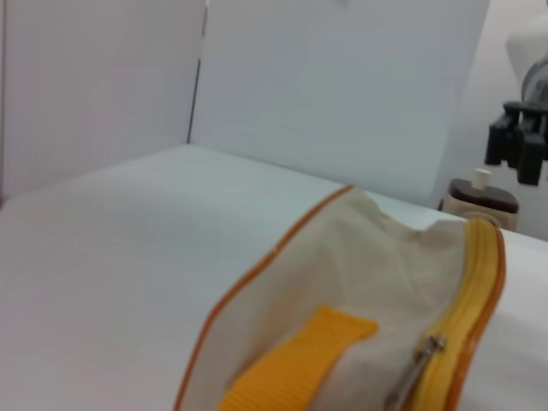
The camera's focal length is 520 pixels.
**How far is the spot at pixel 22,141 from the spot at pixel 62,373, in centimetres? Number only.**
29.9

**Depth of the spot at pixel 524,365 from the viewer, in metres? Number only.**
0.420

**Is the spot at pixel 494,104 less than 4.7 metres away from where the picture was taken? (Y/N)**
Y.

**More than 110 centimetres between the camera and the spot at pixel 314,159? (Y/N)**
N.

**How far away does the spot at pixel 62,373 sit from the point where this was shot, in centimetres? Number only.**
31.0

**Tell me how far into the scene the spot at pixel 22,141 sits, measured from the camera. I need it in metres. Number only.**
0.527

